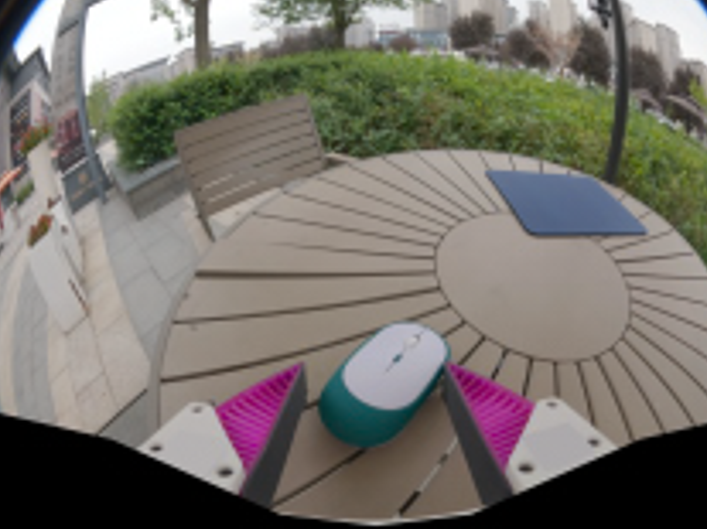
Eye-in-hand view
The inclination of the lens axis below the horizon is 39 deg.
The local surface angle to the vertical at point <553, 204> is 89 deg.
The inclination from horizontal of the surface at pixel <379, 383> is 9 deg.
